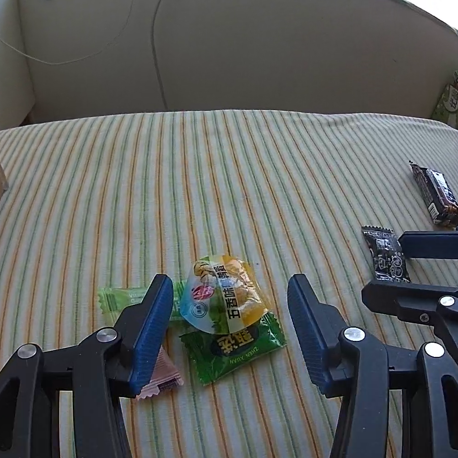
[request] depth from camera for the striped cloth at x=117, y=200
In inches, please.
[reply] 6.7
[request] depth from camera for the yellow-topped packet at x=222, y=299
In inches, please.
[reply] 4.6
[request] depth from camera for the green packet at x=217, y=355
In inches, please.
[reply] 4.4
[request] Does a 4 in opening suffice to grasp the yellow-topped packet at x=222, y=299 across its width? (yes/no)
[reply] yes
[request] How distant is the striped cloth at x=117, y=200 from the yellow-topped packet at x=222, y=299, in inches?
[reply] 3.8
